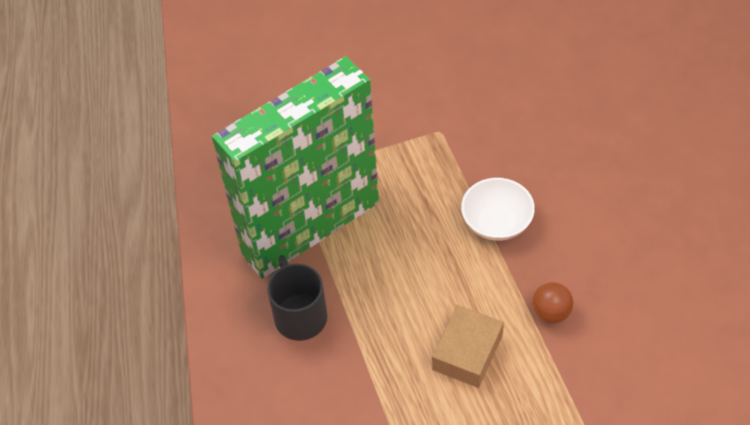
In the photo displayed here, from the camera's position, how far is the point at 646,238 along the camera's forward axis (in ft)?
5.737

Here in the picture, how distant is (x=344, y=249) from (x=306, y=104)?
0.943 feet

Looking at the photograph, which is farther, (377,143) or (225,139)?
(377,143)

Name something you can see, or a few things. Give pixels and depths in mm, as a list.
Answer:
- bowl (497, 208): 1785 mm
- box (300, 166): 1605 mm

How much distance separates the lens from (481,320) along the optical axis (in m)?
1.638

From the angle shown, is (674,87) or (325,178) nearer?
(325,178)

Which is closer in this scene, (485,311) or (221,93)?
(485,311)

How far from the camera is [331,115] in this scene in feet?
5.159

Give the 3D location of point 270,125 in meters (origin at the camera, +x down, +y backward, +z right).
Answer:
(-0.112, -1.537, -0.134)

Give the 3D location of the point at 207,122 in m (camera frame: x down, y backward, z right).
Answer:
(-0.143, -1.910, -0.267)

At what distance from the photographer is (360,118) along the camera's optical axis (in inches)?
63.77

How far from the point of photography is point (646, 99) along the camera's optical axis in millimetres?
1897

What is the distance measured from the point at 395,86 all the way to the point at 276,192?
0.405 meters

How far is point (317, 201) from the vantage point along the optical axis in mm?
1691

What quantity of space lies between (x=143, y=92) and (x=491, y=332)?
61.68 inches

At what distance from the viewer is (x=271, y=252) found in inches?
67.12

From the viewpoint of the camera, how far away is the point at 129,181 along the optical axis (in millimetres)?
2785

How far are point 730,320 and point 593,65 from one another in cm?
49.5
